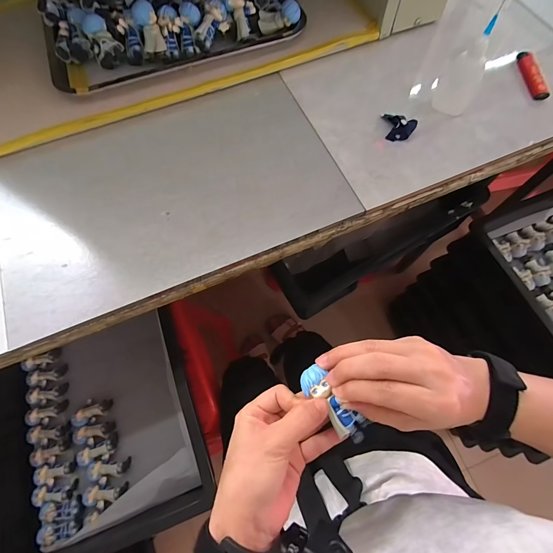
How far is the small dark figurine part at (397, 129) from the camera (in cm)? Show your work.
Endpoints: (383, 119), (416, 119)
True span ≈ 4.1 cm
Apparent span = 416 - 383 = 33 px
Focal length ≈ 310 px
Distance = focal length × true span / apparent span = 310 × 4.1 / 33 = 38.5 cm
